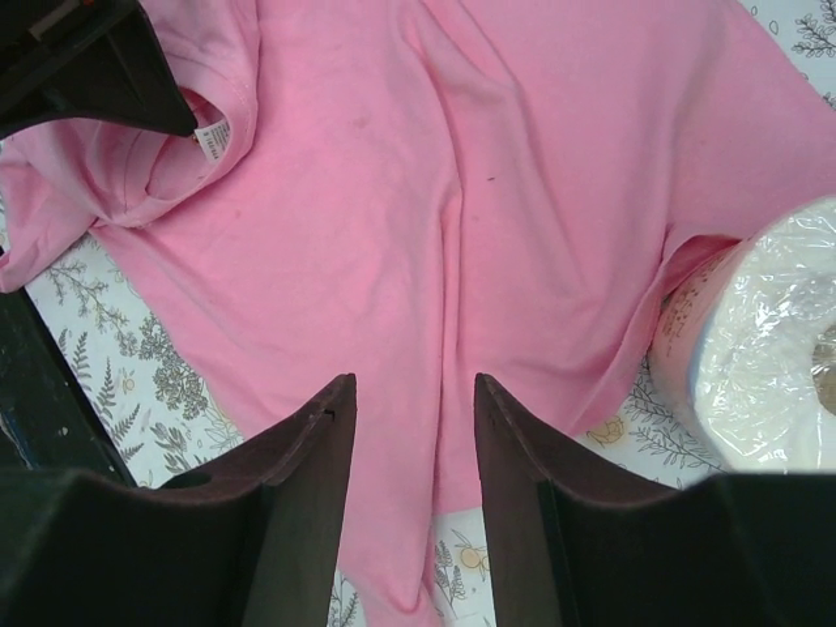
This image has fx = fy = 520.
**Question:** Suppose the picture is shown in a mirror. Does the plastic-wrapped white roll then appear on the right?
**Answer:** no

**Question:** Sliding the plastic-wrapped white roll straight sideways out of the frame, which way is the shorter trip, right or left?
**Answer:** right

